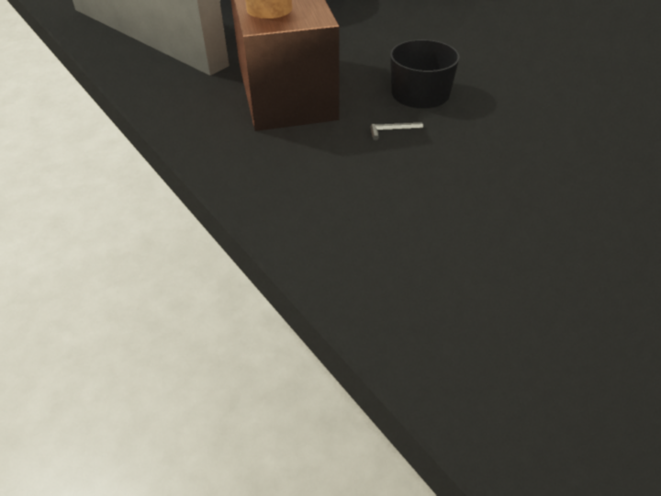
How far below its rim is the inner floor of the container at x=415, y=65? Approx. 3.1 cm.
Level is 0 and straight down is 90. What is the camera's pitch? Approx. 45°.
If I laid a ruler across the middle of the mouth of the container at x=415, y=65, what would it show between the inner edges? Approx. 5.0 cm.
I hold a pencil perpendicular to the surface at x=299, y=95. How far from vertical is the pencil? Approx. 90°.
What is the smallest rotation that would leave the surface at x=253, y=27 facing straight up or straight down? Approx. 0°.
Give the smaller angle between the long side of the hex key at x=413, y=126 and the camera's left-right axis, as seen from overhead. Approx. 4°.
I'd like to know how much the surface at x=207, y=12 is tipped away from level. Approx. 90°.
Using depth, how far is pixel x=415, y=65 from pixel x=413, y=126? Approx. 7.6 cm.
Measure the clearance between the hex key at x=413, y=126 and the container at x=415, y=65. Approx. 2.4 cm.
